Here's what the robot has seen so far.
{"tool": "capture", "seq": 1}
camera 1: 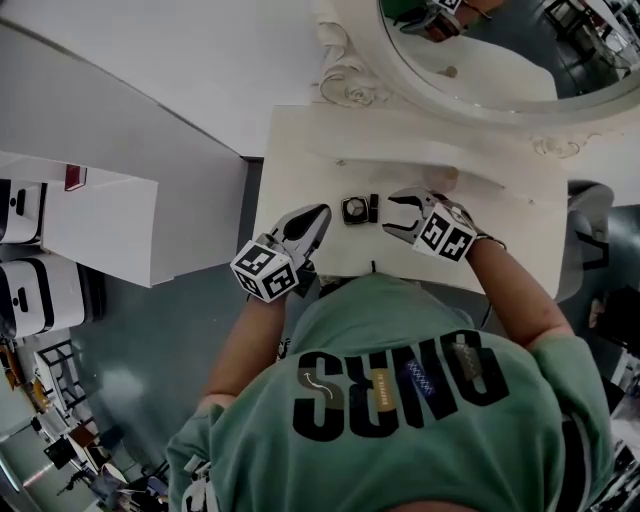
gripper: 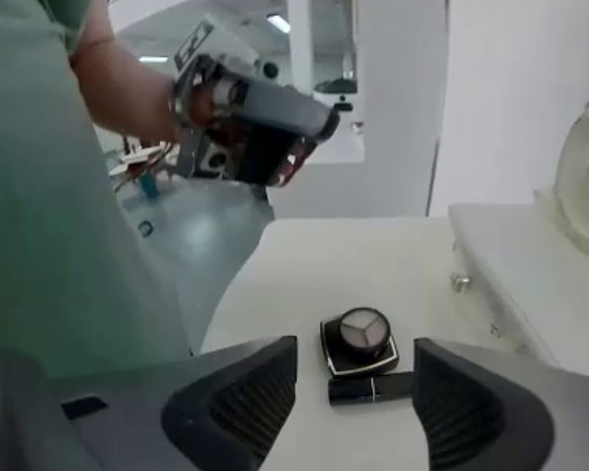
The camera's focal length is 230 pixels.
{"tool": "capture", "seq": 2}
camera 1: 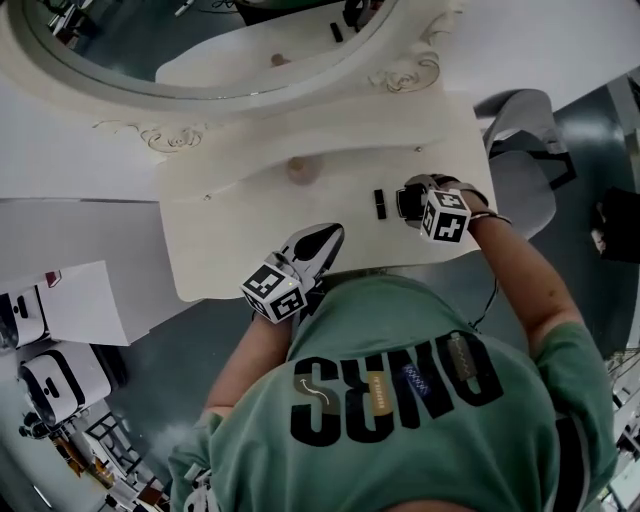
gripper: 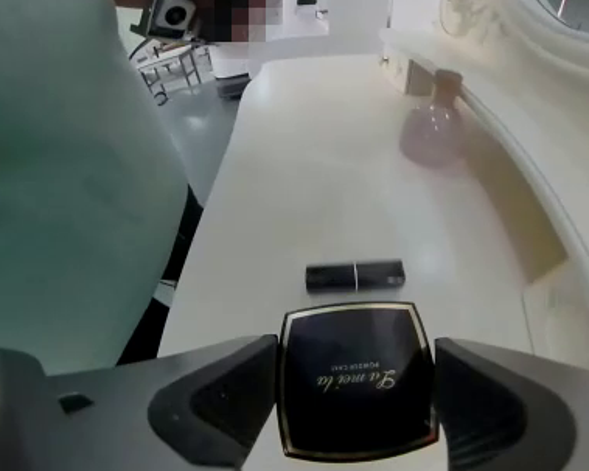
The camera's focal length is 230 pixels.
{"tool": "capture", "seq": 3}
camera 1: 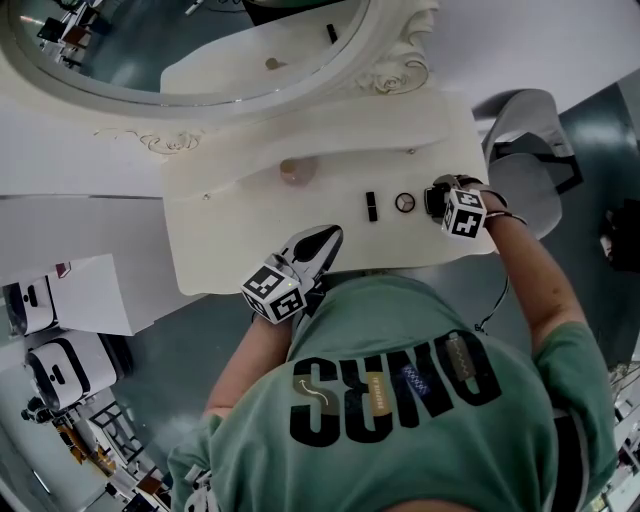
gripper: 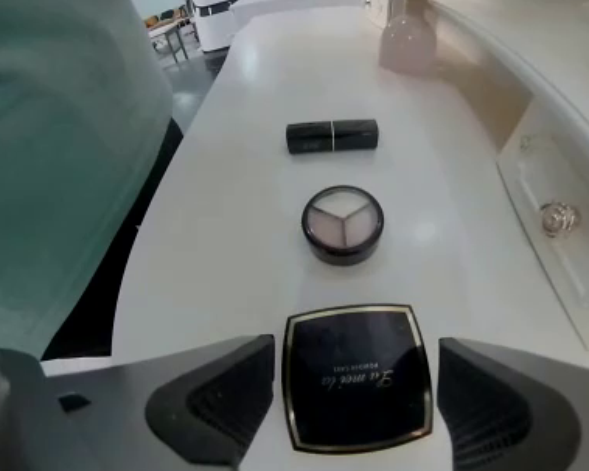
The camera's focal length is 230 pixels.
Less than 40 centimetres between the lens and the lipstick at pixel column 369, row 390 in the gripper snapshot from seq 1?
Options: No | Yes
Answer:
Yes
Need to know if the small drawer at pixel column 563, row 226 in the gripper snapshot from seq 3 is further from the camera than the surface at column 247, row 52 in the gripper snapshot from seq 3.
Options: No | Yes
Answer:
No
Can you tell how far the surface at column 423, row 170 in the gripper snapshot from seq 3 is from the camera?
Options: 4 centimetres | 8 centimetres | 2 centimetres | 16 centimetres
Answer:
16 centimetres
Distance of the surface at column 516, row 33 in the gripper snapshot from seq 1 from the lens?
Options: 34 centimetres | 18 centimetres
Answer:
18 centimetres
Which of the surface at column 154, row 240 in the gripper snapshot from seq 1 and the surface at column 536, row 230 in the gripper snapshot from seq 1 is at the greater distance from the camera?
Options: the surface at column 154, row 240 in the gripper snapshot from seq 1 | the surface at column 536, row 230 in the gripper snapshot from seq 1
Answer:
the surface at column 154, row 240 in the gripper snapshot from seq 1
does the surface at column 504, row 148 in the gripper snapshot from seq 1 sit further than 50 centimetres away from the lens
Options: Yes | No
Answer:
No
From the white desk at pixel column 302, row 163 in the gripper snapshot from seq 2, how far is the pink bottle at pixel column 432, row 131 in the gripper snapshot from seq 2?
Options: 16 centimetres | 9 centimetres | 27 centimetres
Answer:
16 centimetres
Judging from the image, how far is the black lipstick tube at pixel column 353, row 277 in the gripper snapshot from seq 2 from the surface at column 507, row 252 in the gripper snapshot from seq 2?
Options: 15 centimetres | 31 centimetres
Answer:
15 centimetres
